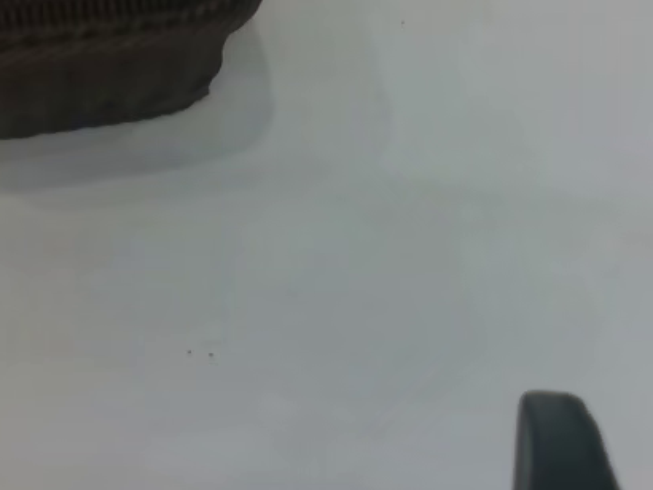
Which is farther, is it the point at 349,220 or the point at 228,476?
the point at 349,220

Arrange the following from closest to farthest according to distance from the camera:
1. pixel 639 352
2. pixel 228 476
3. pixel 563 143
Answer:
pixel 228 476 < pixel 639 352 < pixel 563 143

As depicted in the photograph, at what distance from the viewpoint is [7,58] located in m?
0.397

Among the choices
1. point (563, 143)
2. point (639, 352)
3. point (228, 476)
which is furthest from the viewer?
point (563, 143)

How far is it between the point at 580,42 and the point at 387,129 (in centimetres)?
13.6

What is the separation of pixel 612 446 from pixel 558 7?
0.269 metres

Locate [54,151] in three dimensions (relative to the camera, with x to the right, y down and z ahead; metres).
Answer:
(-0.138, -0.048, 0.496)

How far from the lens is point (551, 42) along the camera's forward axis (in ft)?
1.847

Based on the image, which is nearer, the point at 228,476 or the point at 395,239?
the point at 228,476

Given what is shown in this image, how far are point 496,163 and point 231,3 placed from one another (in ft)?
0.584

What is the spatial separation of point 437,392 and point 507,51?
0.708ft

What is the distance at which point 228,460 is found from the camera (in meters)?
0.427

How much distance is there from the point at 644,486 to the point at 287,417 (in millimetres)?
163

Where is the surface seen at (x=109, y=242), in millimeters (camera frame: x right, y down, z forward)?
(-106, -1, 474)

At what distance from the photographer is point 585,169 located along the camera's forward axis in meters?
0.521

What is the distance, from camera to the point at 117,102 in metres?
0.472

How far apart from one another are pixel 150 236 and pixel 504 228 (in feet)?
0.588

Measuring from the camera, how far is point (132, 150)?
50.1 centimetres

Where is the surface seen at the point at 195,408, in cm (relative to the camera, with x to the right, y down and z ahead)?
(-5.9, 7.3, 43.7)

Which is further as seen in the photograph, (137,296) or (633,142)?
(633,142)

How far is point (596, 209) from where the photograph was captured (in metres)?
0.509

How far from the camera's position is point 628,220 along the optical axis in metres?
0.507

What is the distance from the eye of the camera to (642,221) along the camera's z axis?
0.507m
